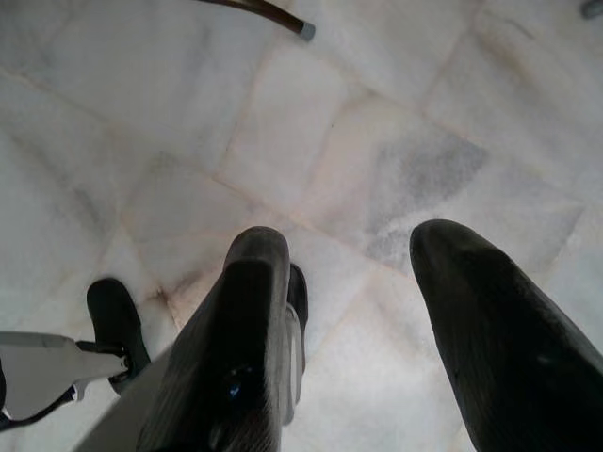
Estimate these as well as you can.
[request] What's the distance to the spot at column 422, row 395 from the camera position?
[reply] around 633 mm
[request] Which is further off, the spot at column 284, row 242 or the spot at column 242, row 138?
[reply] the spot at column 242, row 138
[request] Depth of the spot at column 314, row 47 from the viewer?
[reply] around 637 mm
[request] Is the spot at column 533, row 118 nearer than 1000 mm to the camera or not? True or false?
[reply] true
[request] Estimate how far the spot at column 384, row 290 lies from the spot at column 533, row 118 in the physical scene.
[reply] around 380 mm
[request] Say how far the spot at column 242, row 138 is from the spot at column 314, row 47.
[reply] around 194 mm
